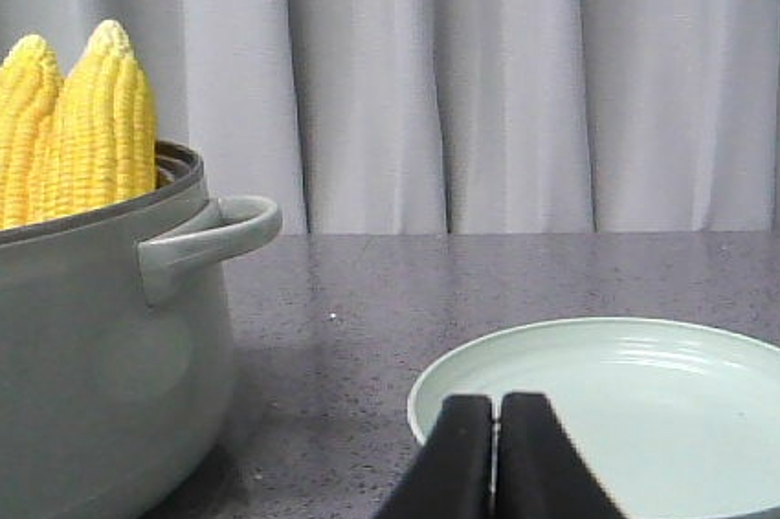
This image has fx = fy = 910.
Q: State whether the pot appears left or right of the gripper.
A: left
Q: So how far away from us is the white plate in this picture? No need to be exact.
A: approx. 42 cm
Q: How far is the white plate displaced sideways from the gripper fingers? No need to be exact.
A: right 10 cm
